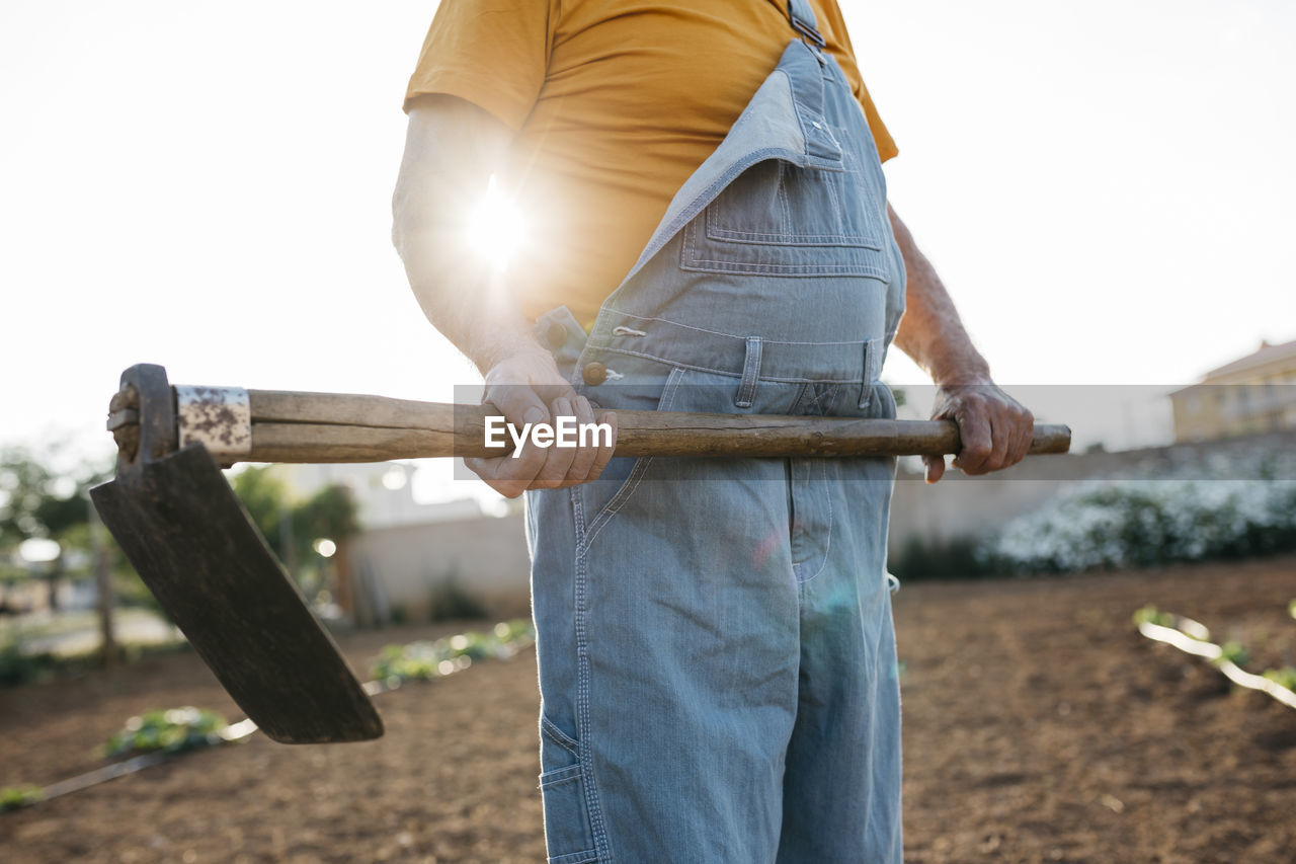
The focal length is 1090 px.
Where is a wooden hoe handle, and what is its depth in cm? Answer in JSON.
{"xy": [637, 429], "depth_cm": 101.9}
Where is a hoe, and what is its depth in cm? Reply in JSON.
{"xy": [332, 425], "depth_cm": 92.6}
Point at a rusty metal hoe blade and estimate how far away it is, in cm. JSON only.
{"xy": [223, 577], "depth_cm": 87.5}
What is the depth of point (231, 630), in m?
0.904
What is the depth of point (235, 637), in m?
0.907
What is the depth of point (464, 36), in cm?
107.9
